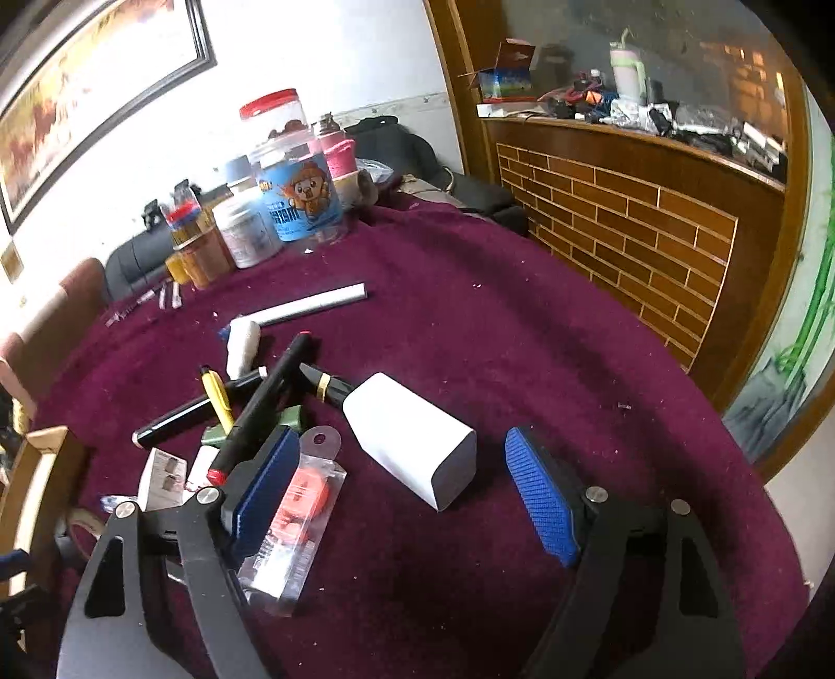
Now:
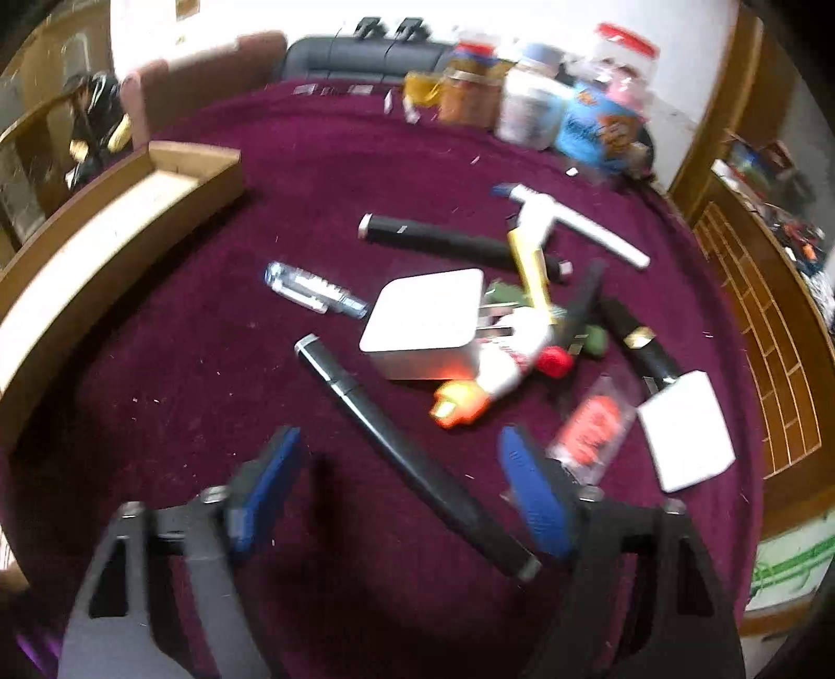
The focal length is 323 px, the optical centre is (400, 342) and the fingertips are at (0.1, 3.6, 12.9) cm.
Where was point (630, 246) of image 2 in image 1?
[350, 286]
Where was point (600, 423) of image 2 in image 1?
[292, 501]
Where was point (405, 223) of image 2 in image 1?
[162, 417]
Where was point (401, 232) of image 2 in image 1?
[155, 431]
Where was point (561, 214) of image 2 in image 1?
[271, 315]
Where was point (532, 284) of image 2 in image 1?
[220, 416]
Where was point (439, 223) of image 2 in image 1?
[185, 400]
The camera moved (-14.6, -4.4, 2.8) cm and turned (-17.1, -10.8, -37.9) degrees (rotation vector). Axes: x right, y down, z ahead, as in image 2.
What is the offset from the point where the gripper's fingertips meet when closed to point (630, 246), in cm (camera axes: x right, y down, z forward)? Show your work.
Same point in image 1: (350, 286)
Lens distortion: too large to triangulate
Depth ≈ 23.3 cm
Right of the camera ≈ 21.2 cm
Down from the camera ≈ -8.9 cm
Offset = (right, down, depth) − fingertips = (21.2, -8.9, 23.3) − (0.1, 3.6, 12.9) = (21.1, -12.5, 10.4) cm
Would the fingertips close on that exact spot? no
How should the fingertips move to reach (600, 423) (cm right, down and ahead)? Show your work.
Same point in image 1: (292, 501)
Lens distortion: too large to triangulate
Depth ≈ 13.7 cm
Right of the camera ≈ 10.1 cm
Down from the camera ≈ 4.1 cm
Offset = (right, down, depth) − fingertips = (10.1, 4.1, 13.7) − (0.1, 3.6, 12.9) = (10.0, 0.5, 0.8) cm
Would the fingertips close on that exact spot? no
